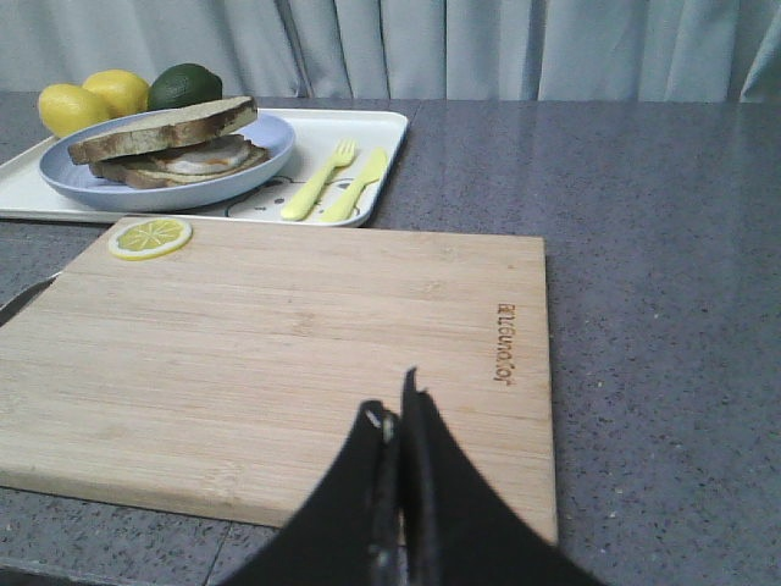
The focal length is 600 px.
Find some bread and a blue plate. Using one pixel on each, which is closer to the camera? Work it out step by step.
Bread: at (183, 127), depth ≈ 48.0 cm
Blue plate: at (270, 131), depth ≈ 61.4 cm
Comparison: 48.0 < 61.4
Closer: bread
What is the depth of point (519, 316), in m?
0.35
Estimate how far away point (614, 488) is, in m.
0.28
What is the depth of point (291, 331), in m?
0.35
